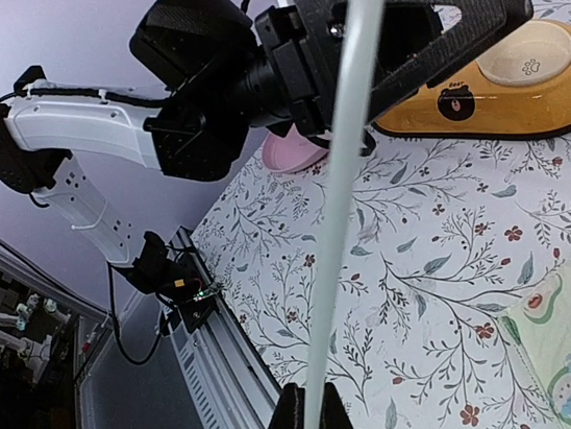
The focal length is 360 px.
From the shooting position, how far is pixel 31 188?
333mm

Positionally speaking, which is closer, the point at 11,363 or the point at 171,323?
the point at 171,323

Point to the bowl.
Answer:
(523, 76)

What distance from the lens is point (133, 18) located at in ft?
1.961

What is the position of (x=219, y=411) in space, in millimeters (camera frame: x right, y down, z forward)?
(-90, 257, 413)

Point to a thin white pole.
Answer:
(336, 228)

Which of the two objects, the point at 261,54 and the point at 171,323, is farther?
the point at 171,323

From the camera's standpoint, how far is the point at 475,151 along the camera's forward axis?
0.363 m

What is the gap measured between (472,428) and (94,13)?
84.3 centimetres

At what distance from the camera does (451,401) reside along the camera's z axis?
245mm

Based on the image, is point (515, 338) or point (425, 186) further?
point (425, 186)

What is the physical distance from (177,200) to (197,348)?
0.379m

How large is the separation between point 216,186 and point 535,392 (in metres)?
0.735

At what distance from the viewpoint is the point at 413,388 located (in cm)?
27.5

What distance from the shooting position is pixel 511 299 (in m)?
0.256

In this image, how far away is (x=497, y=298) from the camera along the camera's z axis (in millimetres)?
266

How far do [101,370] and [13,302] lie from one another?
596 millimetres

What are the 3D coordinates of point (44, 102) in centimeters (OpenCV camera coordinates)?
(-23.3, -10.6, 27.7)

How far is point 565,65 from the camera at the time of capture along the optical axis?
0.897 feet
